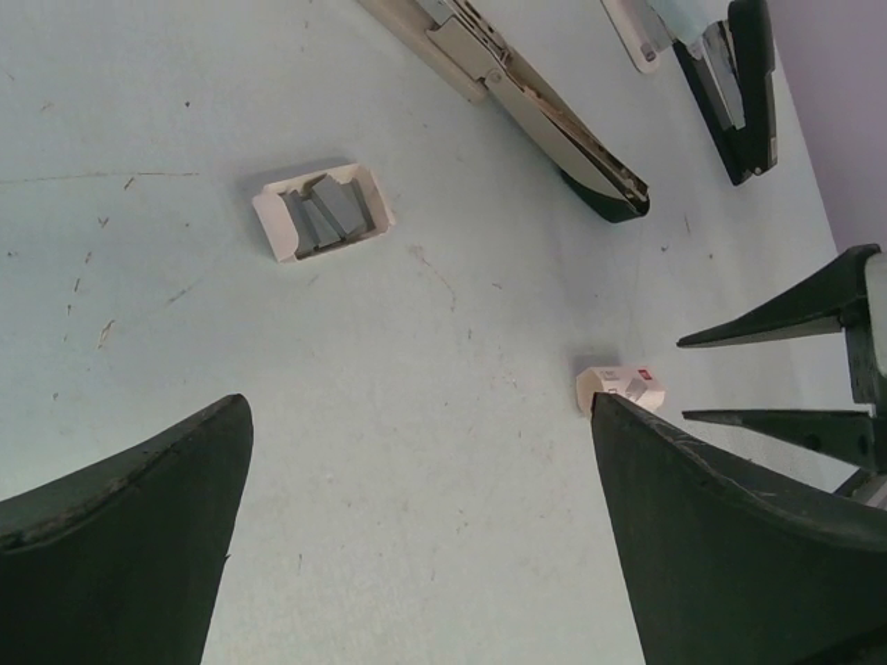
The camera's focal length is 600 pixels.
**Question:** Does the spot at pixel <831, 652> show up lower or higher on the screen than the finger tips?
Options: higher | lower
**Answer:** lower

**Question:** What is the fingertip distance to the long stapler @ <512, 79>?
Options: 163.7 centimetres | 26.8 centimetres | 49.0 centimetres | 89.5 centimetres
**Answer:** 26.8 centimetres

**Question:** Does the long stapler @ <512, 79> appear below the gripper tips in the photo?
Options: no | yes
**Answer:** no

